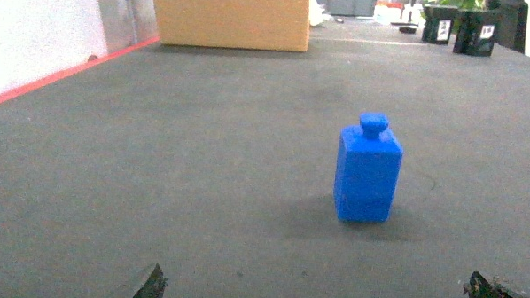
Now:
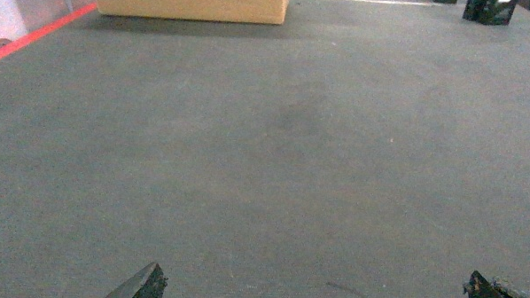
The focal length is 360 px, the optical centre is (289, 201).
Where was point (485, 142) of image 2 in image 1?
[467, 109]
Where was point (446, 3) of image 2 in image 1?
[439, 44]
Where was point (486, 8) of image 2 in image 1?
[471, 43]
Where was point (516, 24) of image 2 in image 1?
[496, 56]
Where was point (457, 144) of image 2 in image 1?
[446, 109]
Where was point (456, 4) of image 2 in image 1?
[448, 45]
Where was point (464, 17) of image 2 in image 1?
[454, 51]
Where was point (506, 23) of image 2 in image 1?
[488, 55]
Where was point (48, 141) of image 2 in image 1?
[147, 101]
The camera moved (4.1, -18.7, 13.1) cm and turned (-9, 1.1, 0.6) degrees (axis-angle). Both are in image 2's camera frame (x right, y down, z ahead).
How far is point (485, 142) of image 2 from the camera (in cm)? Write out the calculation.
Same point in image 1: (467, 109)
Lens distortion: small
With the camera's turn undone = (467, 109) rotated by (9, -1.1, -0.6) degrees = (467, 45)
Disparity in y = 45 - 142 = -97 px
Pixels from centre = 45 - 201 = -156 px
Depth = (focal length * move down - pixels from centre * move ahead) / disparity = (360 * (-18.7) - (-156) * 13.1) / (-97) = (-6732 - (-2043.6)) / (-97) = -4688.4 / (-97) = 48.3 cm
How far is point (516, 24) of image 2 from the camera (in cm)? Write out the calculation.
Same point in image 1: (496, 56)
Lens distortion: small
With the camera's turn undone = (496, 56) rotated by (9, -1.1, -0.6) degrees = (501, -15)
Disparity in y = -15 - 24 = -39 px
Pixels from centre = -15 - 201 = -216 px
Depth = (focal length * move down - pixels from centre * move ahead) / disparity = (360 * (-18.7) - (-216) * 13.1) / (-39) = (-6732 - (-2829.6)) / (-39) = -3902.4 / (-39) = 100.1 cm
